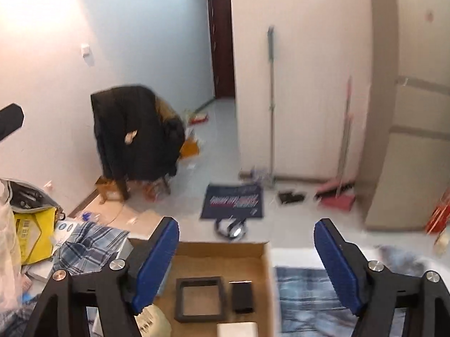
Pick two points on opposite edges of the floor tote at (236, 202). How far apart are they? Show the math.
Physical size ≈ 43.9 cm
Edge pixels: (203, 202), (262, 202)
Size in the image = 262 − 203 = 59 px
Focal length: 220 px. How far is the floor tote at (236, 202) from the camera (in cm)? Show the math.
Distance = focal length × physical size / size in the image = 220 × 43.9 / 59 = 163.7 cm
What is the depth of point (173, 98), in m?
2.909
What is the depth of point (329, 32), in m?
1.158
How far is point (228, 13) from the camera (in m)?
3.422
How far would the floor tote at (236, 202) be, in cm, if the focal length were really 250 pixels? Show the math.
Distance = focal length × physical size / size in the image = 250 × 43.9 / 59 = 186.0 cm
